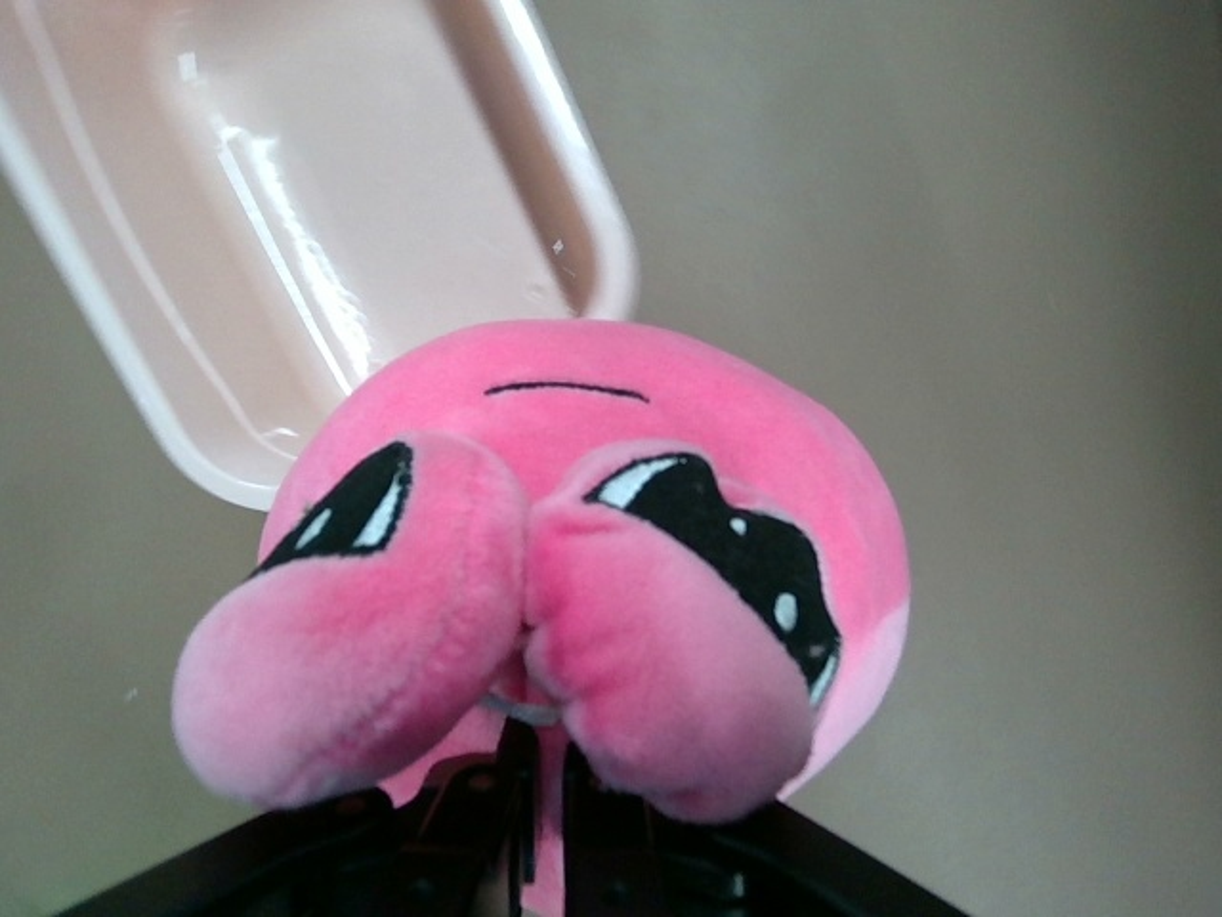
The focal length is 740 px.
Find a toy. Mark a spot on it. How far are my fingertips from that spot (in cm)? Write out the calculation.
Where the fingertips would meet: at (567, 730), depth ≈ 16.4 cm
Toy: at (587, 530), depth ≈ 10.7 cm
Ahead = object depth - fingertip depth = 10.7 - 16.4 = -5.7 cm
Right of the fingertips ≈ 0.7 cm
Down from the fingertips ≈ -5.0 cm
Distance = √(ahead² + right² + down²) = √((-5.7)² + 0.7² + (-5.0)²) = 7.6 cm
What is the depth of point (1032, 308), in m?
0.45
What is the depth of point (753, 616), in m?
0.10
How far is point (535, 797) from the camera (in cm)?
13.2
